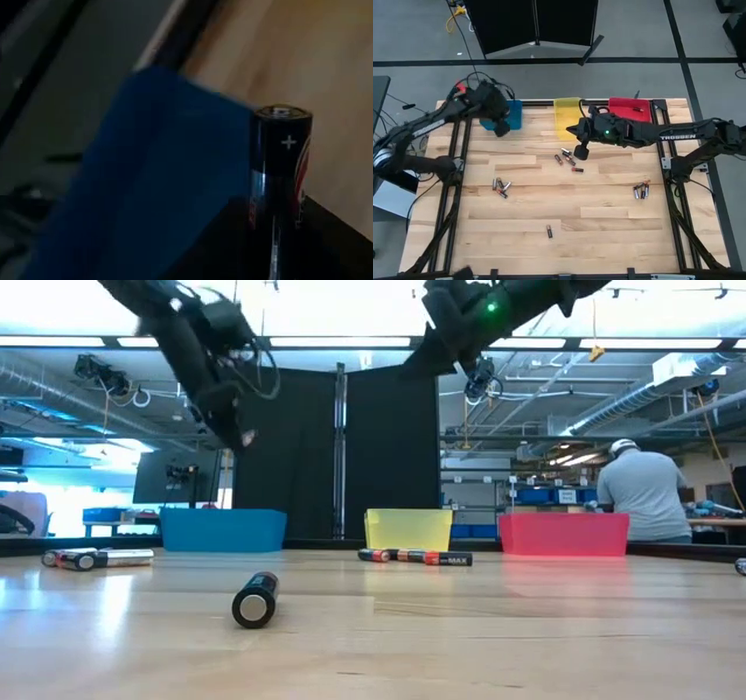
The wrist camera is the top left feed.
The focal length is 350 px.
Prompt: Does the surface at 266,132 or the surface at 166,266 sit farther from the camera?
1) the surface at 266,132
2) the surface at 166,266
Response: 2

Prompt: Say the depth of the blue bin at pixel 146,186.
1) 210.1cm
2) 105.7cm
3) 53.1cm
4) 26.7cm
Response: 4

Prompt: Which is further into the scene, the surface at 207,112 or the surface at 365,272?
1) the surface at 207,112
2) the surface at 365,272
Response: 1

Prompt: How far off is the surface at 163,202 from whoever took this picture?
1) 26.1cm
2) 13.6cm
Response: 1

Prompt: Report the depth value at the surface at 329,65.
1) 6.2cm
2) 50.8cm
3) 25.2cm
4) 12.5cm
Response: 3

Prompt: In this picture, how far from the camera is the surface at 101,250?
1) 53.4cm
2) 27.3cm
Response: 2

